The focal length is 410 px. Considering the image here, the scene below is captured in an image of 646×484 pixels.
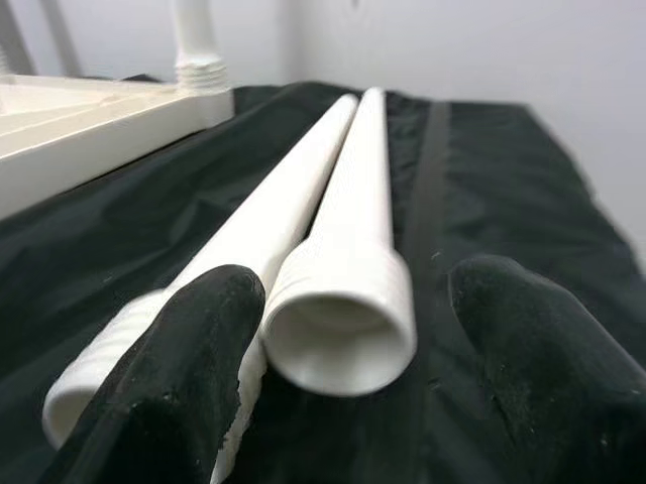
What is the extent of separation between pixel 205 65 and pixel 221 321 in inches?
15.20

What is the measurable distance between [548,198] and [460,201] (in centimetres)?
6.0

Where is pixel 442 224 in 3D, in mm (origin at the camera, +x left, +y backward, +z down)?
(-68, -233, -7)

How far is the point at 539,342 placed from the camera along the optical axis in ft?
0.217

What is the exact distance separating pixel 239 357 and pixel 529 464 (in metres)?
0.056

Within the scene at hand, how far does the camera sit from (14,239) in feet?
0.655

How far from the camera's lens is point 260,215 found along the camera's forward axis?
18.3cm

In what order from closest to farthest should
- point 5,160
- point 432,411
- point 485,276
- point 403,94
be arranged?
point 485,276
point 432,411
point 5,160
point 403,94

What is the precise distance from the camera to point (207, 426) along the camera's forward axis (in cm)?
6.5

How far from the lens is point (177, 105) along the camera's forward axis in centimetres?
38.1

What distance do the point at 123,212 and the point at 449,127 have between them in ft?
0.976

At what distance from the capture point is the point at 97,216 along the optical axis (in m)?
0.221

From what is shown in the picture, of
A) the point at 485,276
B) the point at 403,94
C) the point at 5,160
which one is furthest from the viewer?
the point at 403,94

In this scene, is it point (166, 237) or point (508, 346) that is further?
point (166, 237)

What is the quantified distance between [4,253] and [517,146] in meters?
0.362

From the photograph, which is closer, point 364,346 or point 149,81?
point 364,346

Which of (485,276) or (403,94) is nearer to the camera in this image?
(485,276)

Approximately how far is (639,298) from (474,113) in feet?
0.968

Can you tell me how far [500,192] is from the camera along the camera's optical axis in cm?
27.1

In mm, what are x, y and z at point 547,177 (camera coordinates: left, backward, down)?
(-161, -292, -43)

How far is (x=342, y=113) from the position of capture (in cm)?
36.1

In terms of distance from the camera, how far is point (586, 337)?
6.2 cm

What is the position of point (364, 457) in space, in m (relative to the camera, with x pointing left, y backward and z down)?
(-0.011, -0.108, 0.059)
